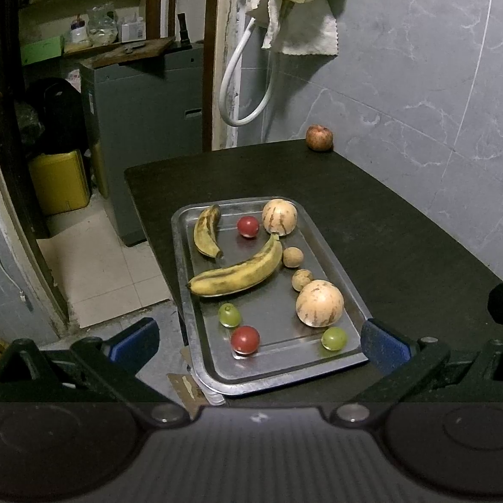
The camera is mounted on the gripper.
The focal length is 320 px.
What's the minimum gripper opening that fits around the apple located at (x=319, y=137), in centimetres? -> 6.4 cm
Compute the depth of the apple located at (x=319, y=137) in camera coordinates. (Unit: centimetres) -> 68.1 cm
